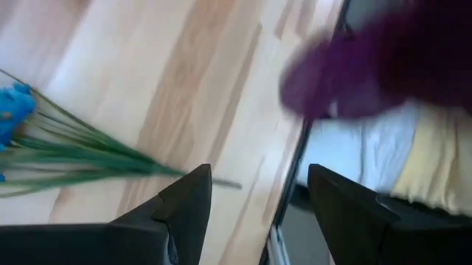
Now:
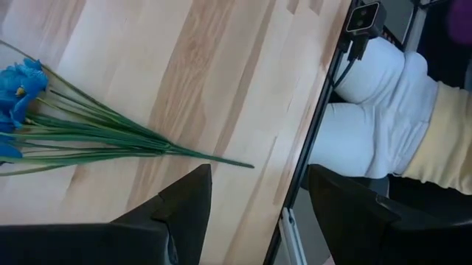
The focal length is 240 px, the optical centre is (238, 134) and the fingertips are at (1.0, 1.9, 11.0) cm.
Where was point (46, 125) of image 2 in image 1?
[30, 147]
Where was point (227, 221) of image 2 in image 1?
[215, 242]
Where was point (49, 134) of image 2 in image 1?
[34, 156]
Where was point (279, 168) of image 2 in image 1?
[266, 188]
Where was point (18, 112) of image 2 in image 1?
[4, 136]
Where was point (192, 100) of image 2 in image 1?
[180, 123]
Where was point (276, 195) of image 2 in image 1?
[265, 214]
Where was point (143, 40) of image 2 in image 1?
[133, 64]
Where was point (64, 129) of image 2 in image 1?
[49, 151]
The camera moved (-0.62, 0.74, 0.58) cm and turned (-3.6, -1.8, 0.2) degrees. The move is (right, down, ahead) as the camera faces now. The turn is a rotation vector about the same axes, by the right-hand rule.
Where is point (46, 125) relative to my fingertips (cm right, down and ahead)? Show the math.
In image 1: (30, 147)
Lens distortion: small
With the camera's turn undone = (30, 147) rotated by (3.6, 1.8, -0.2) degrees = (43, 132)
Parallax in y = 132 - 125 = 7 px, too small to triangulate
Depth by eye ~ 20.9 cm
Right of the camera ~ -17.0 cm
Down from the camera ~ -0.8 cm
Offset = (right, down, depth) - fingertips = (-17.0, -0.8, 20.9) - (1.0, 1.9, 11.0) = (-18.0, -2.7, 9.9) cm
Between the fingers? no
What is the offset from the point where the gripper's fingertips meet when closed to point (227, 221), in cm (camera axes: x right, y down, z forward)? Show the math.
In image 1: (215, 242)
Lens distortion: small
With the camera's turn undone = (215, 242) rotated by (3.6, 1.8, -0.2) degrees = (223, 224)
Parallax in x = 223 - 227 = -4 px, too small to triangulate
Depth by eye ~ 32.5 cm
Right of the camera = (x - centre x) * depth / focal length = (227 - 238) * 32.5 / 240 = -1.5 cm
Down from the camera = (y - centre y) * depth / focal length = (221 - 134) * 32.5 / 240 = 11.8 cm
Offset = (right, down, depth) - fingertips = (-1.5, 11.8, 32.5) - (1.0, 1.9, 11.0) = (-2.5, 9.9, 21.5) cm
Between the fingers? no
